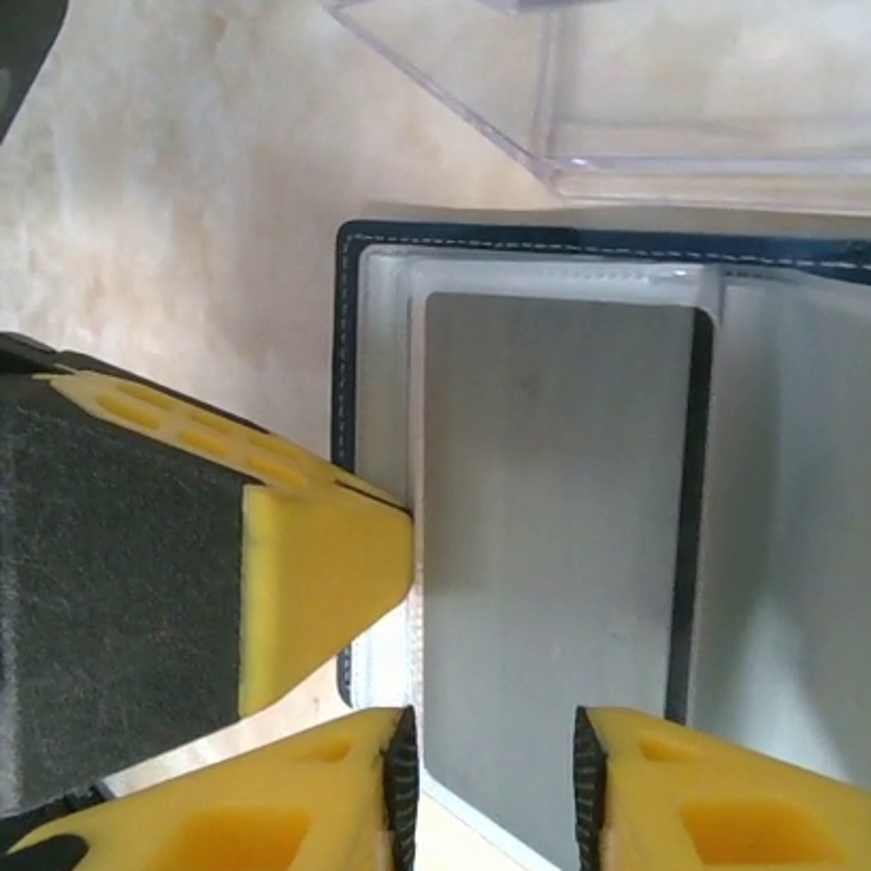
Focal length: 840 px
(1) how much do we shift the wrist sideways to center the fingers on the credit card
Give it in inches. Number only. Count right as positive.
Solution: 0.3
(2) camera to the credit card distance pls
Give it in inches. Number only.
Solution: 5.5
